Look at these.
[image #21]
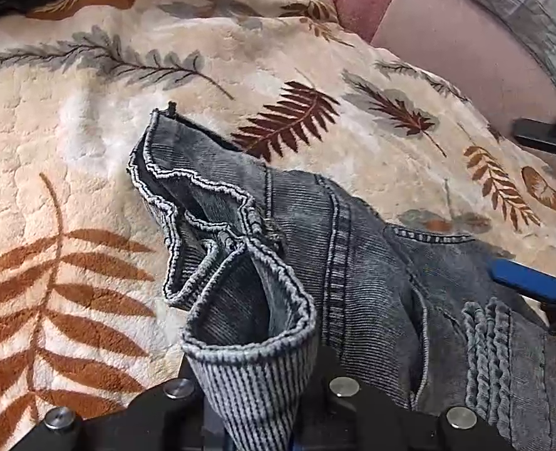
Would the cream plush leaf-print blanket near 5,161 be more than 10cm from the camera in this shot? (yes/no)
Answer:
yes
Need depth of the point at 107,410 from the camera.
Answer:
13.9cm
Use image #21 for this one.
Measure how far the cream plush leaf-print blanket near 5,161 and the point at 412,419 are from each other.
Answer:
22.8cm
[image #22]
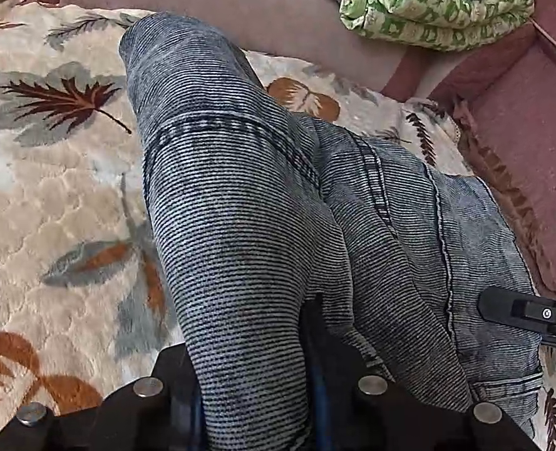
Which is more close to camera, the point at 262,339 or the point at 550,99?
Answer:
the point at 262,339
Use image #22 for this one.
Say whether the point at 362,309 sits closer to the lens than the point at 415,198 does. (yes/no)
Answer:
yes
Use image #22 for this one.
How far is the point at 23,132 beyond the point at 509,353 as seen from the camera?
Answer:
9.8cm
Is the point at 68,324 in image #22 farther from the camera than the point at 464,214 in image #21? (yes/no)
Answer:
no
